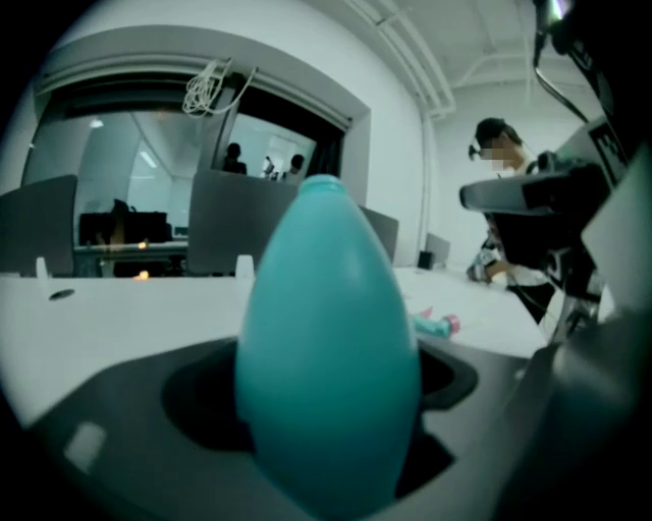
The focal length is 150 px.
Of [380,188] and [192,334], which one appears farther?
[380,188]

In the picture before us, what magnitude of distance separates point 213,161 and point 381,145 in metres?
0.99

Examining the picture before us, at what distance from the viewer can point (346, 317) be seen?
5.5 cm

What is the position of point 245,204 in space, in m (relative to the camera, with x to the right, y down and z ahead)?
(-0.197, -0.136, 0.322)

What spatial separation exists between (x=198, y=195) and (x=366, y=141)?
0.95 meters

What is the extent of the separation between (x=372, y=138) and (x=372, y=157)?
131 millimetres

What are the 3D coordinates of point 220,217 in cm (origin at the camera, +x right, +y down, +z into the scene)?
(-24.3, -10.1, 29.7)

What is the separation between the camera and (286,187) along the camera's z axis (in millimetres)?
372

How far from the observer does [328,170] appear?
3.249ft

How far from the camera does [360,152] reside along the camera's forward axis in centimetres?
83.6

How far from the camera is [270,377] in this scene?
0.05m

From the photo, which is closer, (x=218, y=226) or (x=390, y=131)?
(x=218, y=226)

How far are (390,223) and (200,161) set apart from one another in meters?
0.90

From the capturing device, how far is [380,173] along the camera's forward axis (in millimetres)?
882

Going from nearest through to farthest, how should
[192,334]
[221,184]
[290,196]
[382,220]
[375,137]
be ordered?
1. [192,334]
2. [221,184]
3. [290,196]
4. [382,220]
5. [375,137]

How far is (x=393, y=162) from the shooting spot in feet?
3.20

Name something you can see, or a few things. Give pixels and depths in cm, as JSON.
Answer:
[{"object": "bottle", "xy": [326, 347], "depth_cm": 5.2}]

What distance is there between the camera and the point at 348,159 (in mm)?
912
